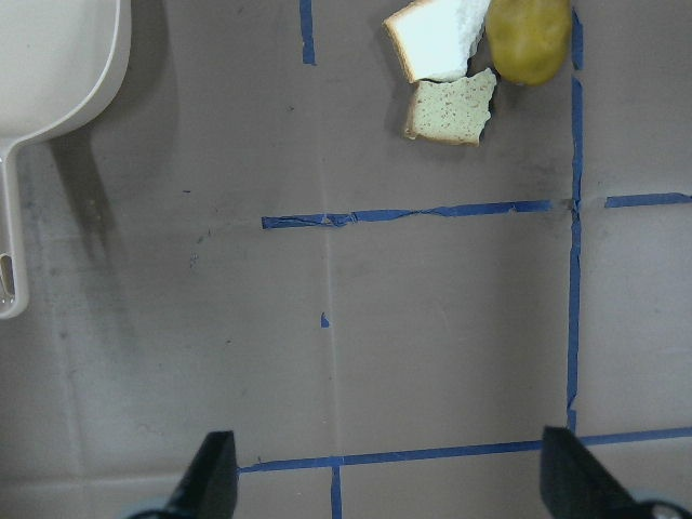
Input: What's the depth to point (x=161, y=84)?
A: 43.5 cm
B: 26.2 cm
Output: A
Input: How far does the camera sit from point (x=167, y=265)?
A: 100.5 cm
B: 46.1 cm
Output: B
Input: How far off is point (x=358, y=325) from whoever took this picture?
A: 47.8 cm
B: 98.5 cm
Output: A
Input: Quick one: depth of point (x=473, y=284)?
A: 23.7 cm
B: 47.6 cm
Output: B
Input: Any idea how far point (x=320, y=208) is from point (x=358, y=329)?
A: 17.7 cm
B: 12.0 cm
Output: B
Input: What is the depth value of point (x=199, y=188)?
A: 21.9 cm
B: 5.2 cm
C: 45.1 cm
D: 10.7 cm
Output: C
